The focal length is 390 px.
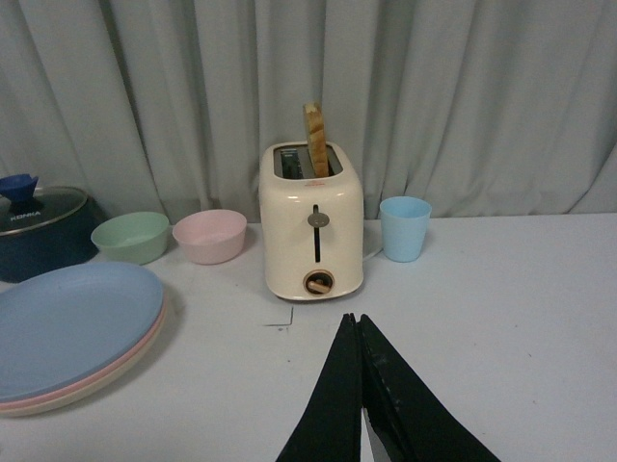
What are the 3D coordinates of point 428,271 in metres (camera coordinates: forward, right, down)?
(0.576, 0.179, 0.055)

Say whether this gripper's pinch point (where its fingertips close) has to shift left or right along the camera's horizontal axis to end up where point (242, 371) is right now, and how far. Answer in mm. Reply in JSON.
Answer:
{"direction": "left", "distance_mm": 80}

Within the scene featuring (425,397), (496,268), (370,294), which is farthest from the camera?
(496,268)

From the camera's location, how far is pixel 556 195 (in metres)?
0.69

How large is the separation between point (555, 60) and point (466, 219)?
0.938ft

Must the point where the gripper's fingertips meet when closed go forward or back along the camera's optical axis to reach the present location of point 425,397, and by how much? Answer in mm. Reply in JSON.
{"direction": "back", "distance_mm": 31}

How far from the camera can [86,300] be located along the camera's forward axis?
51.3 centimetres

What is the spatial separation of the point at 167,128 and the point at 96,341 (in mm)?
340

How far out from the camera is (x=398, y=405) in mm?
67

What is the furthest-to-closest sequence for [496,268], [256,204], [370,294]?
[256,204]
[496,268]
[370,294]

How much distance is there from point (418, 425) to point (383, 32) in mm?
585

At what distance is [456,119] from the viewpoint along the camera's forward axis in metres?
0.60

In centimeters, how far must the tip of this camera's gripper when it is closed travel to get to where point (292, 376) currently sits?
33.5

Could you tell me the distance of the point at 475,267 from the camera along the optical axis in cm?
58.3

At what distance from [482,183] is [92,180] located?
26.54 inches

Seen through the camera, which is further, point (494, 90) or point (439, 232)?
point (439, 232)

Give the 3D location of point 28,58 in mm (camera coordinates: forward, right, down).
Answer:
(551, -406, -258)

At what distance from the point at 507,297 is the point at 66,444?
535 millimetres

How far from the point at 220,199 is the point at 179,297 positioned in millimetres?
208

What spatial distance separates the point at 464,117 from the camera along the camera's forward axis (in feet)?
1.97

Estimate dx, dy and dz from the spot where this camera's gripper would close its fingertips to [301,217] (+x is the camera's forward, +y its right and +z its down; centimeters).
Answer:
(34.5, -1.7, -4.4)

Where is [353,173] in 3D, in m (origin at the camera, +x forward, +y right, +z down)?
(0.492, 0.057, -0.079)

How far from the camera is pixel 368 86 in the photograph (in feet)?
1.83

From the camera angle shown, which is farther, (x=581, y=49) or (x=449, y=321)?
(x=581, y=49)

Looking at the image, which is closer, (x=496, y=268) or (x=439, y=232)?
(x=496, y=268)

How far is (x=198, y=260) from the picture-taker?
1.961ft

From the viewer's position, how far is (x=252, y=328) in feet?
1.56
